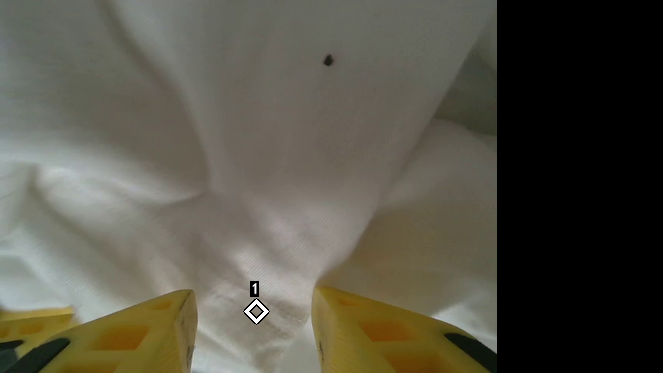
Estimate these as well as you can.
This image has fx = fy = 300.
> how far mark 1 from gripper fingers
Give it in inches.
Approximately 0.3 inches.
